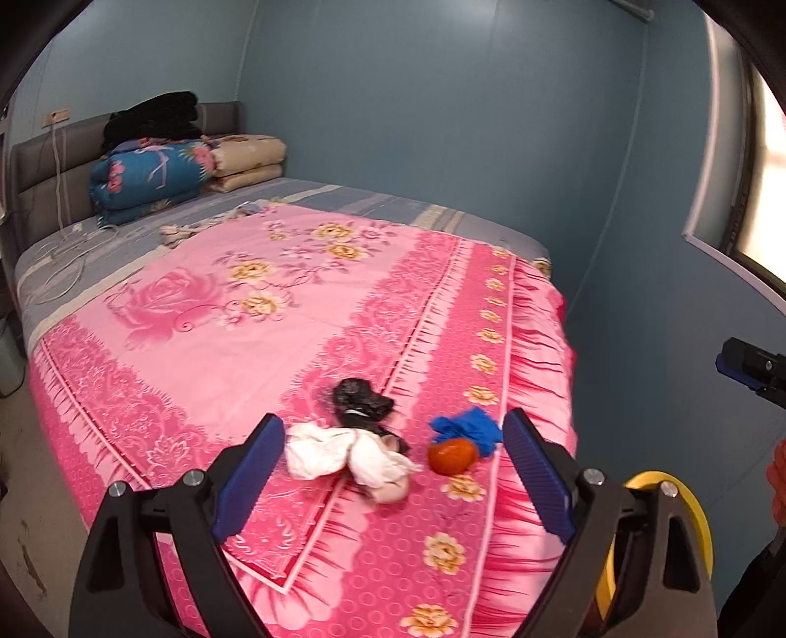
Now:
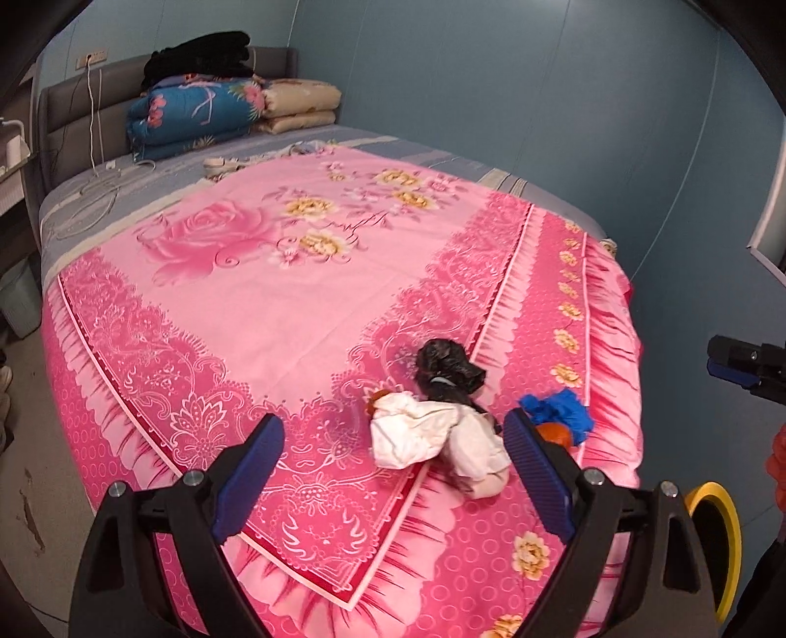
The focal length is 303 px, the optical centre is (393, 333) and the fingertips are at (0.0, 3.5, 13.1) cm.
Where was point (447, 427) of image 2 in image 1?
[345, 446]
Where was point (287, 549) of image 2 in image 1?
[236, 547]
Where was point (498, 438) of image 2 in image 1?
[396, 454]
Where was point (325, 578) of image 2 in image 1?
[265, 568]
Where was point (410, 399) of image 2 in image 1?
[315, 426]
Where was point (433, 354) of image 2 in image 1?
[343, 391]
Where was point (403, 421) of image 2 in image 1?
[311, 444]
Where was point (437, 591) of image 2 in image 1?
[356, 580]
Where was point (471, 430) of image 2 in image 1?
[366, 448]
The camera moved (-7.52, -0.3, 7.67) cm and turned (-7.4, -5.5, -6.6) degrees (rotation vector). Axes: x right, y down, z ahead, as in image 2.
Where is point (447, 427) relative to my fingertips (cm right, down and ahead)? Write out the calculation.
In image 1: (345, 446)
Lens distortion: too large to triangulate
Depth by eye ≈ 23.6 cm
Right of the camera ≈ 4.5 cm
Down from the camera ≈ 7.7 cm
From the fingertips = (right, down, depth) - fingertips = (4.5, 7.7, 23.6) - (0.0, 3.5, 13.1) = (4.5, 4.2, 10.5) cm
Between the fingers? no
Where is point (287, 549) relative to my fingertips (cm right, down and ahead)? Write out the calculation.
In image 1: (236, 547)
Lens distortion: too large to triangulate
Depth by eye ≈ 18.4 cm
Right of the camera ≈ -8.4 cm
Down from the camera ≈ 17.1 cm
From the fingertips = (right, down, depth) - fingertips = (-8.4, 17.1, 18.4) - (0.0, 3.5, 13.1) = (-8.4, 13.6, 5.3) cm
Between the fingers? no
